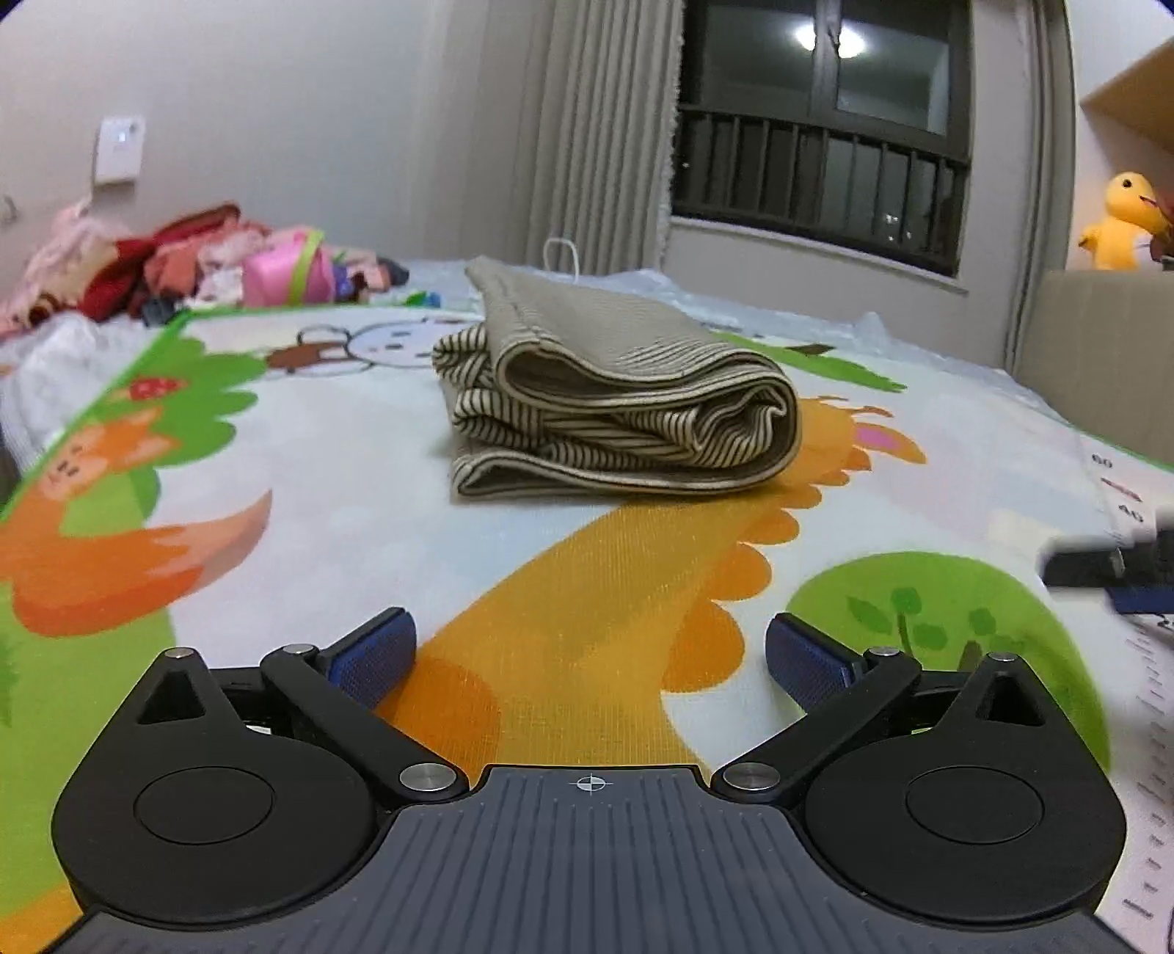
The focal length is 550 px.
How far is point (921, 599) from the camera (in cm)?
17.6
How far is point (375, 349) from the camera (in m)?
0.44
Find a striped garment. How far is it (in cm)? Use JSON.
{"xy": [577, 389], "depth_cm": 21.9}
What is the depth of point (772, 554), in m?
0.20
